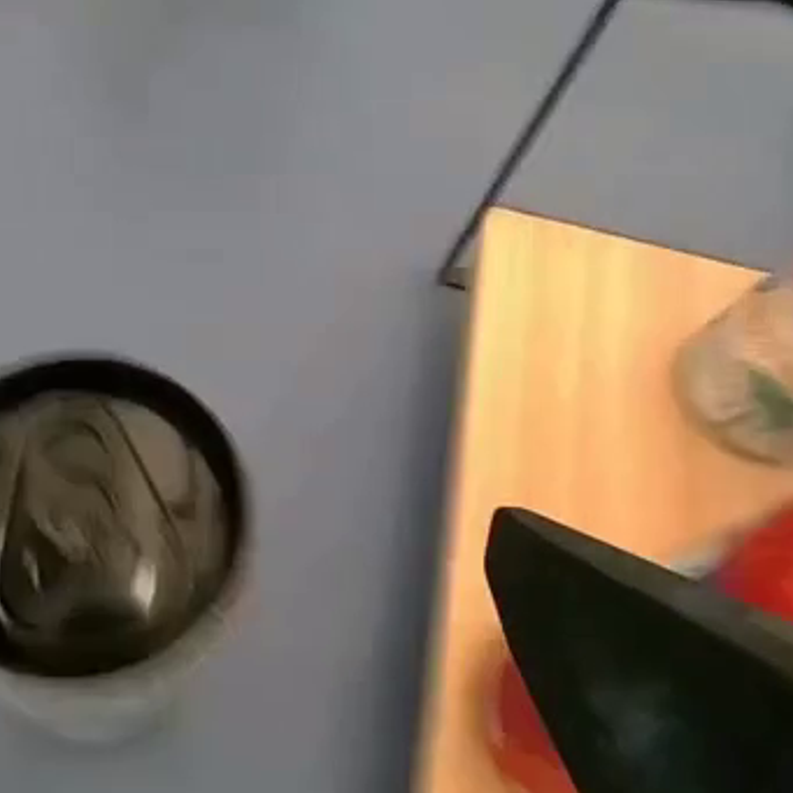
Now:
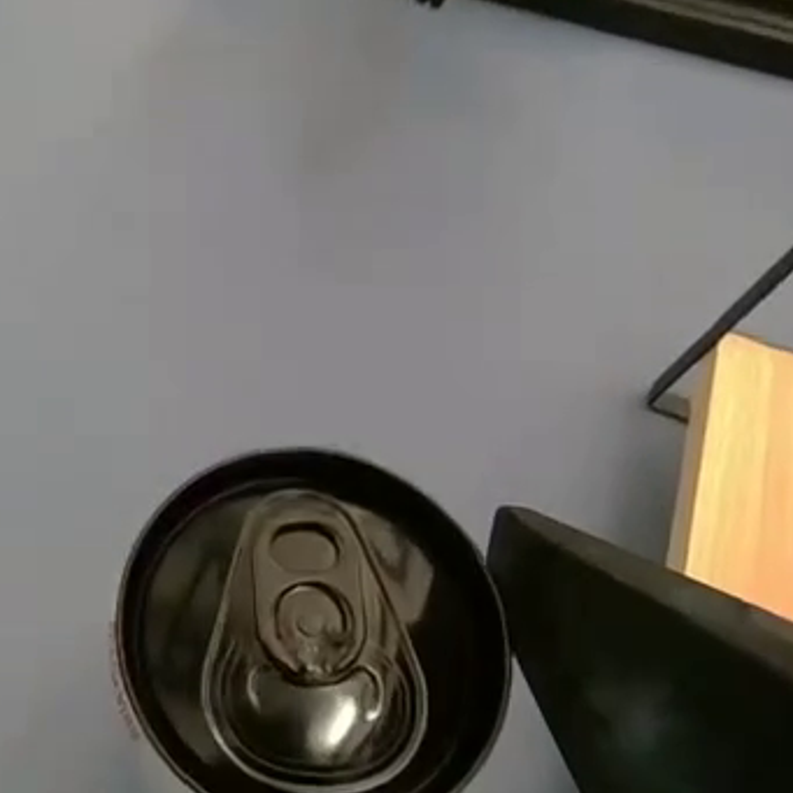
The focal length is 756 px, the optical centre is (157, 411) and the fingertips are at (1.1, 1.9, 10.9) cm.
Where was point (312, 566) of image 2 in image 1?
[82, 463]
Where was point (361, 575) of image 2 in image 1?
[124, 464]
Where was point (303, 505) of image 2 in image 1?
[70, 410]
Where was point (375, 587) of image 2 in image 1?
[137, 472]
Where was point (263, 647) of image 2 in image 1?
[46, 540]
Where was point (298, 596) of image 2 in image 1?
[70, 492]
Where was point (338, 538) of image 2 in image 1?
[103, 435]
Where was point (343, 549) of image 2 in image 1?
[107, 444]
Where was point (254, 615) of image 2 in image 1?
[33, 515]
